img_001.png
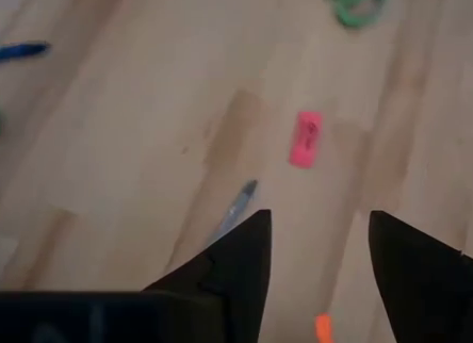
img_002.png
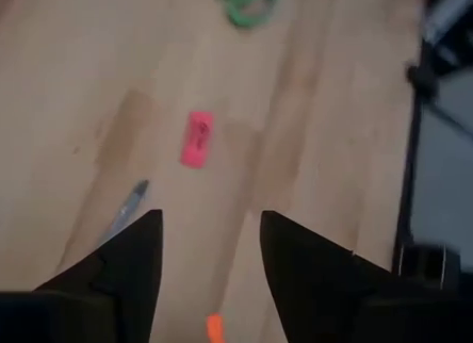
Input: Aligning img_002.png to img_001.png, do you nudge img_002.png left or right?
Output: Right
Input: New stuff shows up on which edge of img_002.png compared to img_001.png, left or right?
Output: Right
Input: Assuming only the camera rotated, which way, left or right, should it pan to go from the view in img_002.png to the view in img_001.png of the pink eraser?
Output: Left
